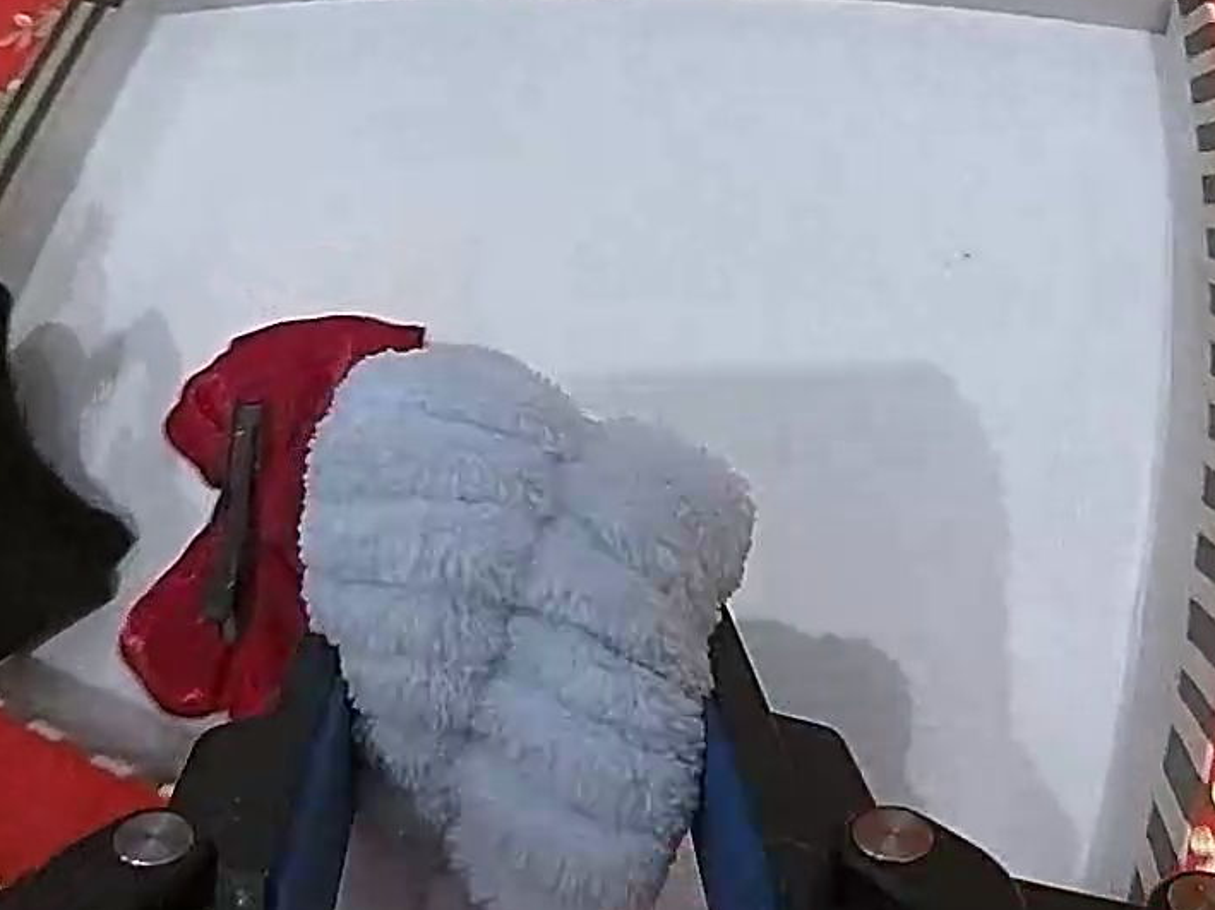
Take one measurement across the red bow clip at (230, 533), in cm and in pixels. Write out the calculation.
Actual size ≈ 9.8 cm
Edges: (159, 706), (321, 317)
Size in pixels = √((321 − 159)² + (706 − 317)²) = 421 px
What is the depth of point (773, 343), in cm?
22.0
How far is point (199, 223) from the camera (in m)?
0.296
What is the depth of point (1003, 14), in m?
0.233
